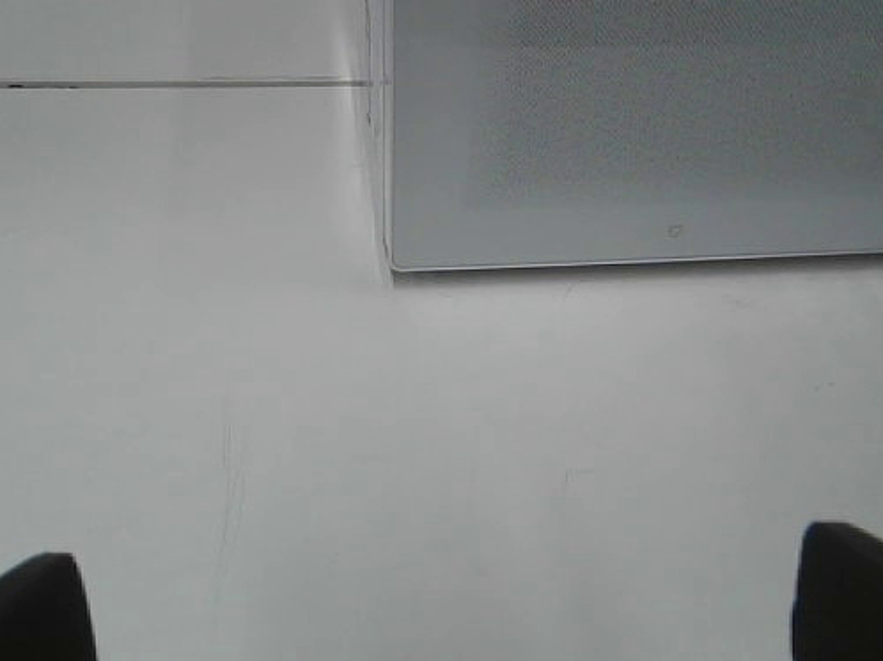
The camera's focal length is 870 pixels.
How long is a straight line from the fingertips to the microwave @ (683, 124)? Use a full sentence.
The distance from the fingertips to the microwave @ (683, 124) is 16.4 inches.
